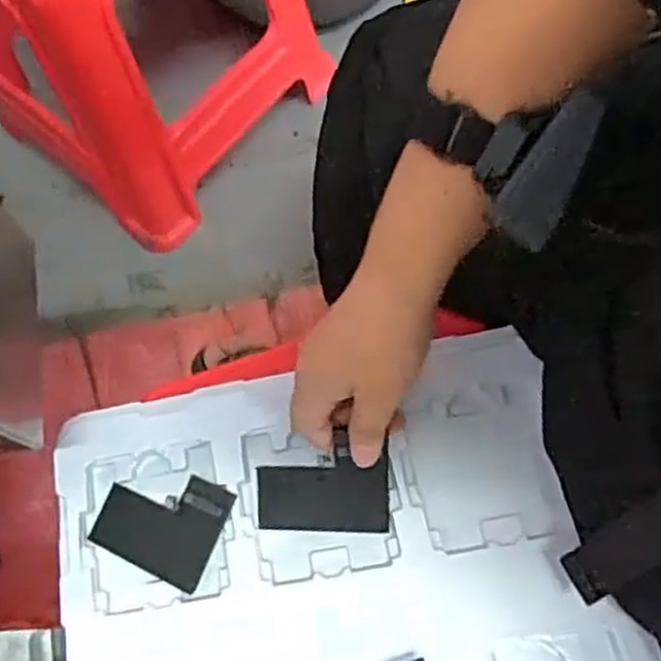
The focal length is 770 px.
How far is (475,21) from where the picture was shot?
0.341m

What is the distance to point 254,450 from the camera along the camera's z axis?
493 millimetres

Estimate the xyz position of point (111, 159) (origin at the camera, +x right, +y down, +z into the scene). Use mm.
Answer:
(-291, -227, 973)

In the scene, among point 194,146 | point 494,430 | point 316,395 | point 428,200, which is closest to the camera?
point 428,200

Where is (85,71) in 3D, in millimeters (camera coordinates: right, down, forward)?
(-286, -303, 848)

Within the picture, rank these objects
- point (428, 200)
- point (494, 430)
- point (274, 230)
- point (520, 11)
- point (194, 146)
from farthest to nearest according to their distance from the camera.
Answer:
1. point (274, 230)
2. point (194, 146)
3. point (494, 430)
4. point (428, 200)
5. point (520, 11)

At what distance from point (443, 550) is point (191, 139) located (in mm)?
725

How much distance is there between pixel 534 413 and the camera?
49.1 cm

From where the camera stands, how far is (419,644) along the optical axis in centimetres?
45.3

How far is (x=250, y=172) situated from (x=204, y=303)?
0.218 m

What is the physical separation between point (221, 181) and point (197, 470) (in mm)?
732

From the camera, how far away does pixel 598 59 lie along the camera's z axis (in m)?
0.328

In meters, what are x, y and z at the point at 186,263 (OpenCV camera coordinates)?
(-0.217, -0.104, 1.124)

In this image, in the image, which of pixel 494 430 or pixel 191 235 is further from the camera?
pixel 191 235

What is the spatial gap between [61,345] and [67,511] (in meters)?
0.603

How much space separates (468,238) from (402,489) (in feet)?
0.558

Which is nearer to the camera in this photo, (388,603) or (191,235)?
(388,603)

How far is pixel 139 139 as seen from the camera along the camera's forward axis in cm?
96.6

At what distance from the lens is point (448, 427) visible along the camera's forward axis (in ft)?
1.618

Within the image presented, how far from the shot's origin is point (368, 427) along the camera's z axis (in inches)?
17.50

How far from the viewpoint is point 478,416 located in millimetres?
494

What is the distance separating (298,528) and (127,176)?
0.673m

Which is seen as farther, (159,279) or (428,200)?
(159,279)
